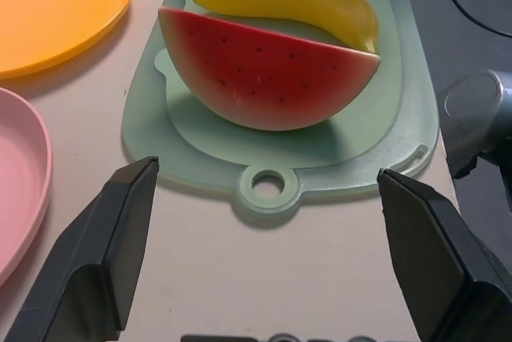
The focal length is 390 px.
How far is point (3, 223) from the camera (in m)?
0.230
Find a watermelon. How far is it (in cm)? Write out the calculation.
Position in the image: (265, 80)
Edges: (171, 58), (351, 99)
Size in pixels = √((351 - 171)² + (99 - 58)²) = 185 px
Physical size ≈ 10.9 cm
Depth = focal length × physical size / size in pixels = 390 × 10.9 / 185 = 23.0 cm
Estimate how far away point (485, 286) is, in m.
0.076
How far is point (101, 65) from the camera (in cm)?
31.0
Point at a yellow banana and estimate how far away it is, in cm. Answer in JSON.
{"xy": [322, 2], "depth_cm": 30.5}
